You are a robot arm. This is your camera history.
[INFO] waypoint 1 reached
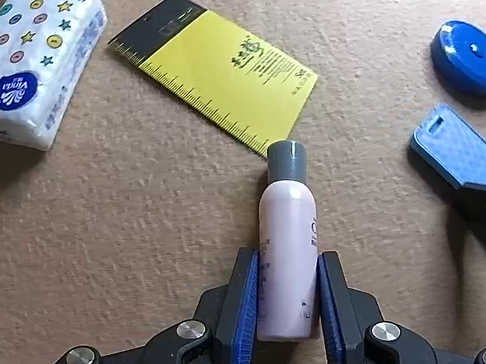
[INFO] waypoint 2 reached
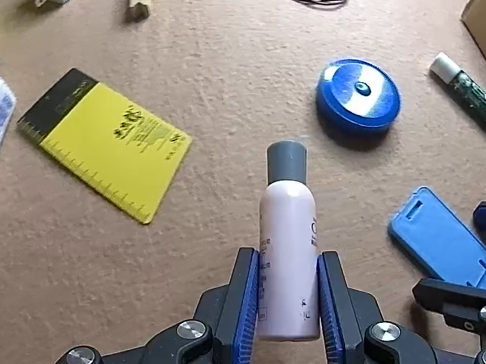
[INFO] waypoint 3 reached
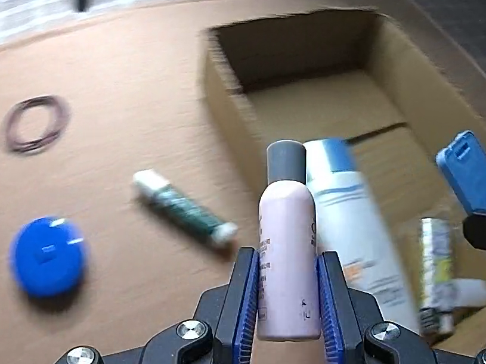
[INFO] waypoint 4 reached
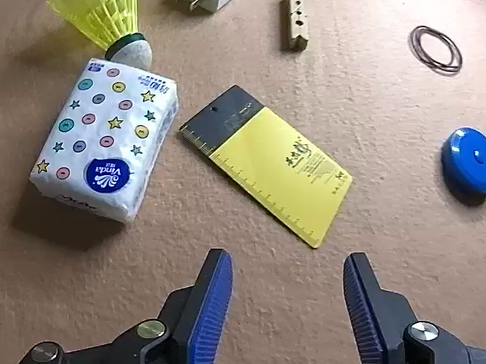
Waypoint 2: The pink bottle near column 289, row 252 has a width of 19 mm.
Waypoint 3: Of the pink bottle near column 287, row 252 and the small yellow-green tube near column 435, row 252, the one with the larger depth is the small yellow-green tube.
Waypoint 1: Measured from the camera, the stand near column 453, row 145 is 162 mm away.
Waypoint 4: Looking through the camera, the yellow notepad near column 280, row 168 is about 204 mm away.
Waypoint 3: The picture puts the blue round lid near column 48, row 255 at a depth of 177 mm.
